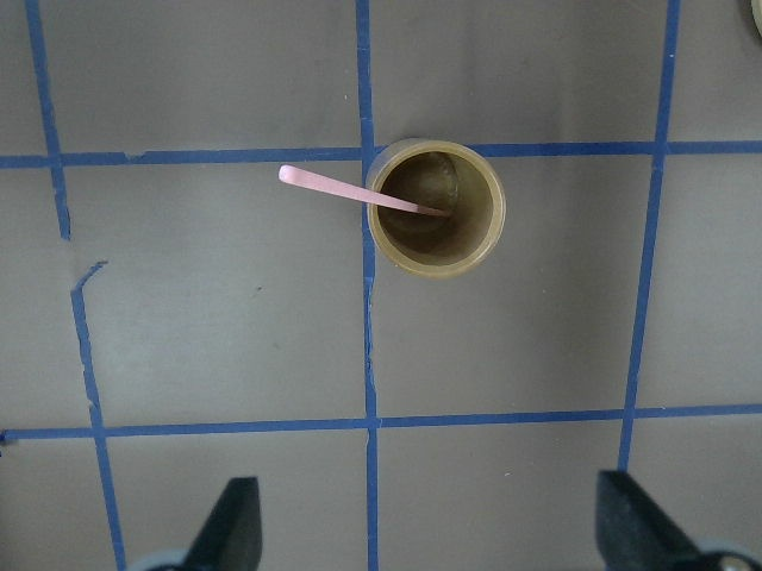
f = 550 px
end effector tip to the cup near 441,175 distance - 306 mm
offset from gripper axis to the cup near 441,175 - right 32 mm, up 113 mm
